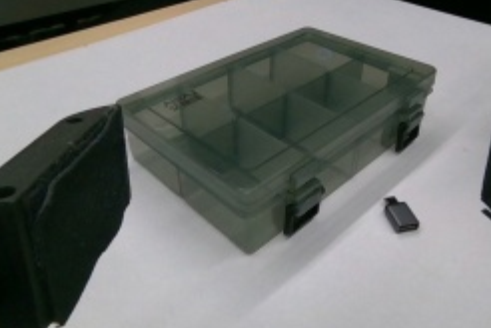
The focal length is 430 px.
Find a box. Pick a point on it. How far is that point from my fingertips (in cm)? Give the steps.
Where the fingertips would meet: pixel (316, 157), depth ~ 11.4 cm
Box: pixel (256, 131), depth ~ 27.0 cm
Ahead = object depth - fingertip depth = 27.0 - 11.4 = 15.6 cm
Right of the fingertips ~ -2.4 cm
Down from the fingertips ~ -0.6 cm
Distance = sqrt(ahead**2 + right**2 + down**2) = sqrt(15.6**2 + (-2.4)**2 + (-0.6)**2) = 15.8 cm
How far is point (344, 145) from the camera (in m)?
0.27
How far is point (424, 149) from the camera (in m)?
0.33
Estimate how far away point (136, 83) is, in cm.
40.6
